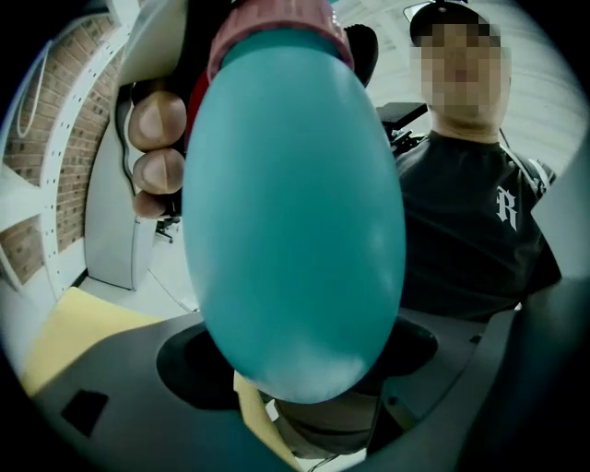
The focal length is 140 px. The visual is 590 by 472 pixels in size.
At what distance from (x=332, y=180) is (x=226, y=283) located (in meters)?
0.059

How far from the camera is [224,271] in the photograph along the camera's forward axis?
0.172 feet

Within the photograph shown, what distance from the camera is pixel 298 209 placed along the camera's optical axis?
0.155ft

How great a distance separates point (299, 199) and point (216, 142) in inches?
1.75

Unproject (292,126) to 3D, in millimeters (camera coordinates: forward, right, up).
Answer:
(45, -3, 42)

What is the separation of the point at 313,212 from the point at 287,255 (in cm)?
1.8

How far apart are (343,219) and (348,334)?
5.1cm

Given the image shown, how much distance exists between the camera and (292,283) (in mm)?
49

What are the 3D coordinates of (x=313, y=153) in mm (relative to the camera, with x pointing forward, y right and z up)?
(47, 5, 30)

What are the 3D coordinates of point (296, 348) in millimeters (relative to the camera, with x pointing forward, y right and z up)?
(52, -2, -49)

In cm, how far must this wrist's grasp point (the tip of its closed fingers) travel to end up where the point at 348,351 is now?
5.8

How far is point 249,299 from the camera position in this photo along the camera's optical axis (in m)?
0.051

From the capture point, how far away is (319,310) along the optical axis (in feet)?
0.166

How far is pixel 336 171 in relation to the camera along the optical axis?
0.048 meters

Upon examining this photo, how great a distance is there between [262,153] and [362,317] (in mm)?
80

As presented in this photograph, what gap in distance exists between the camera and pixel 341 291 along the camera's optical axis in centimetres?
5.1

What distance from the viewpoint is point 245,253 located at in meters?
0.049

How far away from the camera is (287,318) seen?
0.051 meters

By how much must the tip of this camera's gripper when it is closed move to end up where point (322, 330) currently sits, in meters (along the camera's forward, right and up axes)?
(-0.058, 0.001, 0.014)

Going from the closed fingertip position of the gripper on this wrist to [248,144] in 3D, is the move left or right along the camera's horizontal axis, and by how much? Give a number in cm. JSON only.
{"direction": "left", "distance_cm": 2.8}

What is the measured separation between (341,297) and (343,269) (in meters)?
0.012
